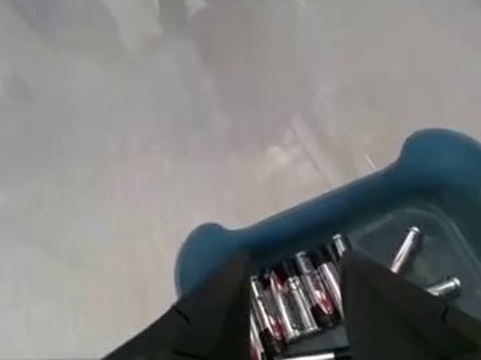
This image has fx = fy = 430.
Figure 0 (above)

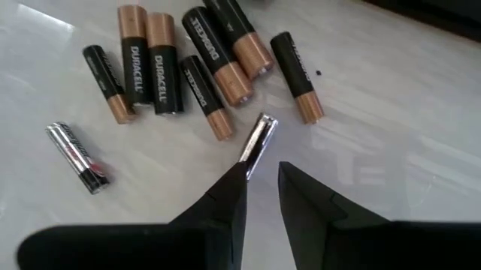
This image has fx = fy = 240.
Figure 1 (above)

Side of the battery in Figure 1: left.
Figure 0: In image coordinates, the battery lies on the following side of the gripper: right.
